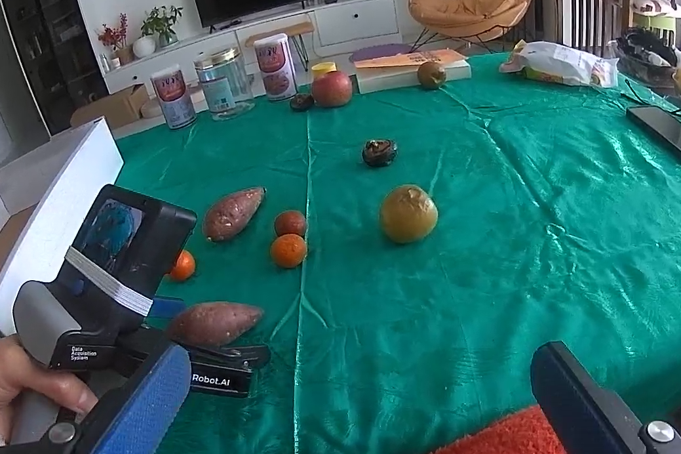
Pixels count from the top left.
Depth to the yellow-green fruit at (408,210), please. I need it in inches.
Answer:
13.5 inches or so.
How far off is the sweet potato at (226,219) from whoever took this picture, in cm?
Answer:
About 39.5 centimetres.
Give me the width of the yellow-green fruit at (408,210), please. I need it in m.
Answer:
0.049 metres or so.
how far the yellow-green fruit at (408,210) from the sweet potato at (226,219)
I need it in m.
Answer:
Somewhere around 0.184 metres.
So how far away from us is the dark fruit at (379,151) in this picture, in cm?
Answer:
Somewhere near 46.7 centimetres.
